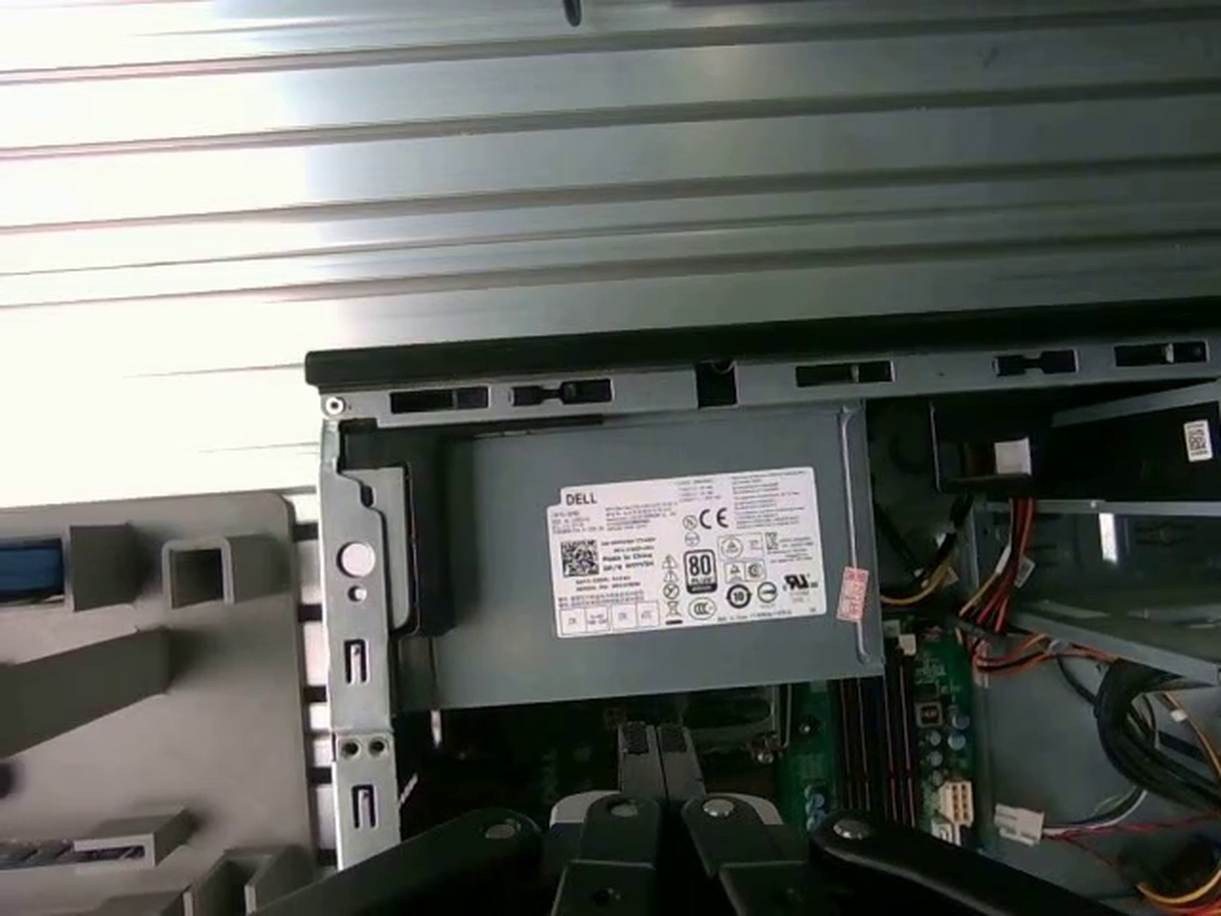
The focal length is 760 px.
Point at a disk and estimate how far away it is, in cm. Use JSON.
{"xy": [29, 565], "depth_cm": 31.0}
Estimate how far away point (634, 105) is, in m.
0.38
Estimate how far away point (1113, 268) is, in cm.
38.7
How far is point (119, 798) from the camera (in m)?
0.36
